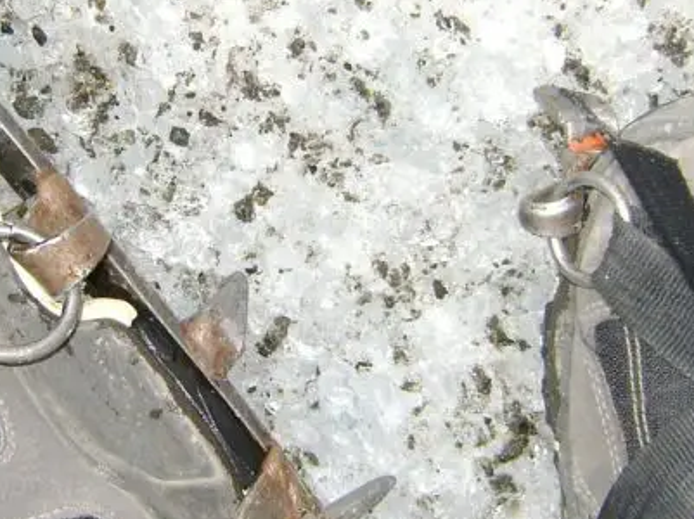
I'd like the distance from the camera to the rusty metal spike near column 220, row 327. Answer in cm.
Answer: 48.6 centimetres
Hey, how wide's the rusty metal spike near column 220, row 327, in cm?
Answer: 1.7 centimetres
